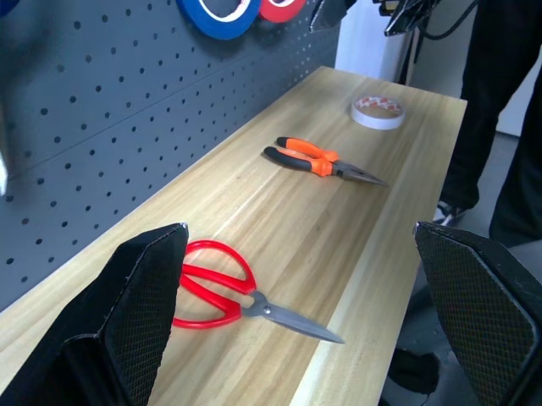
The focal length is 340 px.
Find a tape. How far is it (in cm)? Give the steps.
Pixel: (375, 112)
Edges: (351, 113), (404, 113)
Apparent size = 404 - 351 = 53 px
Physical size ≈ 8.4 cm
Depth = focal length * physical size / apparent size = 340 * 8.4 / 53 = 53.9 cm
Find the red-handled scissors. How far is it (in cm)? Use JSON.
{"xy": [275, 313], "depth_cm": 27.5}
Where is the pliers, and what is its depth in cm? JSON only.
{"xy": [301, 156], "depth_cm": 44.4}
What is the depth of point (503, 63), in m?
0.84
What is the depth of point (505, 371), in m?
0.06
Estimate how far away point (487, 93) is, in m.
0.90
